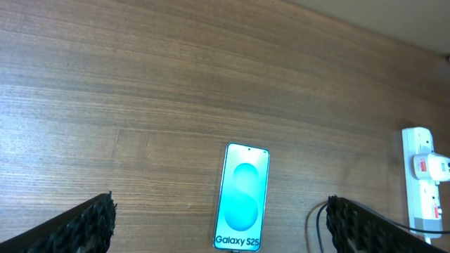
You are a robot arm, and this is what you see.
I'm teleoperating. How do I nudge the gripper in its own frame to get to the phone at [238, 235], in inches? Number only. Use signs: + is left and up and forward.

(-0.7, -7.9, 5.7)

